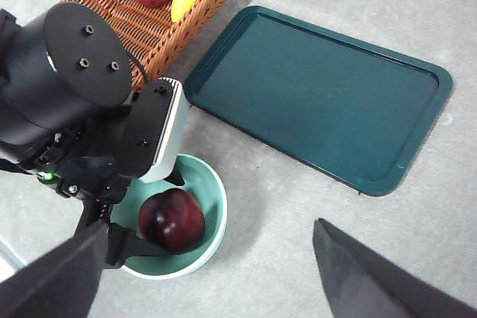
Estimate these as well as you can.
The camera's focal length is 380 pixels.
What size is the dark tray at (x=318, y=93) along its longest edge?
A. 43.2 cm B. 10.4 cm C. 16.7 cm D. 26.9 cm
D. 26.9 cm
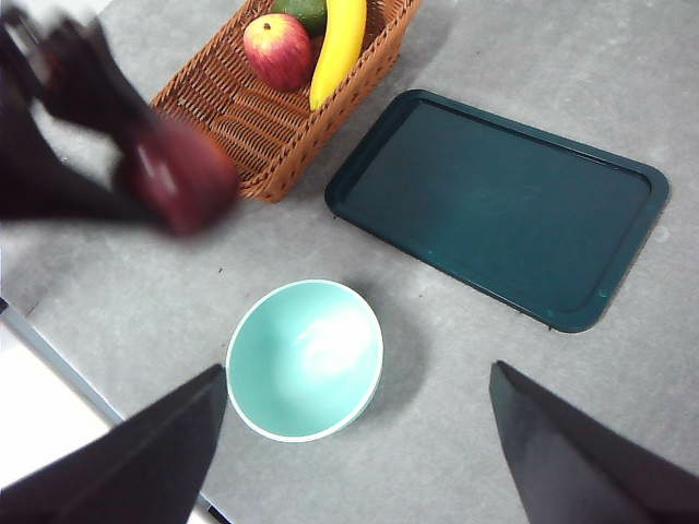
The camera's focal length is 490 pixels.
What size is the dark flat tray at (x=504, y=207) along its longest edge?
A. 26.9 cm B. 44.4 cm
A. 26.9 cm
